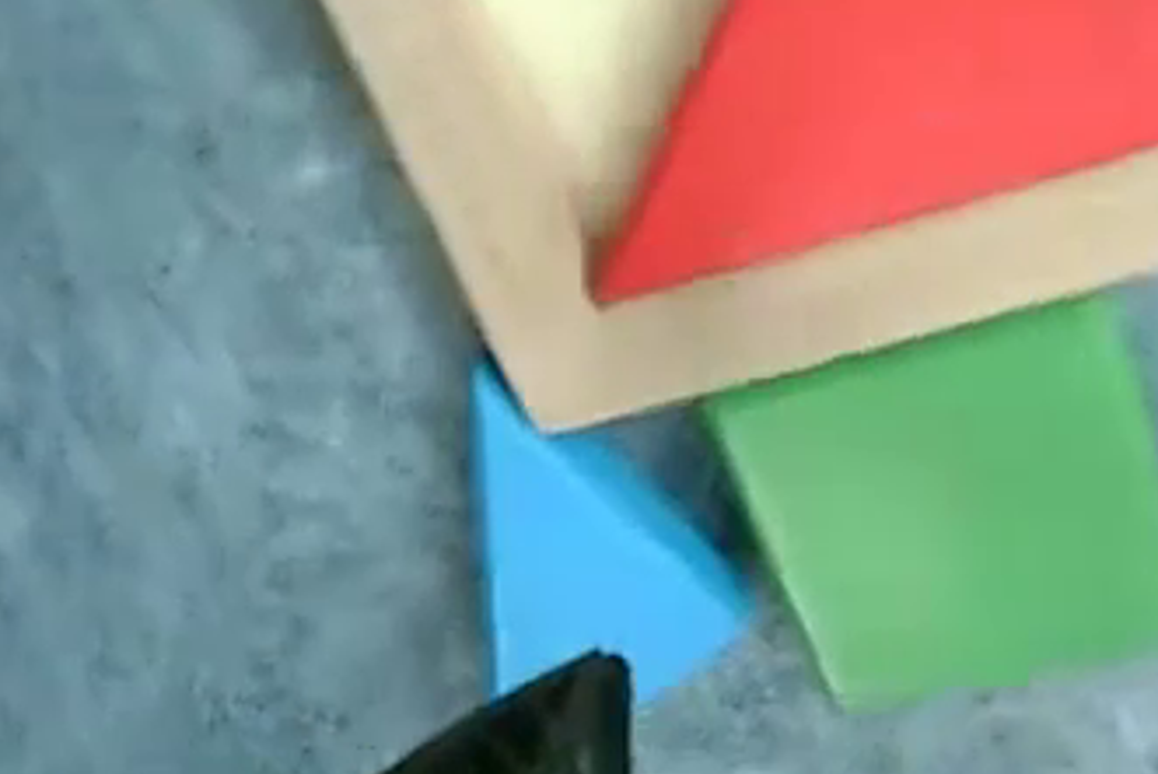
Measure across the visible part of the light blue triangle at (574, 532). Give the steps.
Actual size ≈ 2.2 cm
Endpoints: (474, 532), (708, 532)
Size in pixels = 708 - 474 = 234 px
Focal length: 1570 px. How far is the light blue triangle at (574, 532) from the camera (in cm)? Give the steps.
Depth = focal length · actual size / size in pixels = 1570 · 2.2 / 234 = 14.8 cm
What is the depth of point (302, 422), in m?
0.151
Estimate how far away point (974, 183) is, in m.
0.124
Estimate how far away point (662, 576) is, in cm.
14.5
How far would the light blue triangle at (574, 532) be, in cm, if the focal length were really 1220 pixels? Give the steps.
Depth = focal length · actual size / size in pixels = 1220 · 2.2 / 234 = 11.5 cm
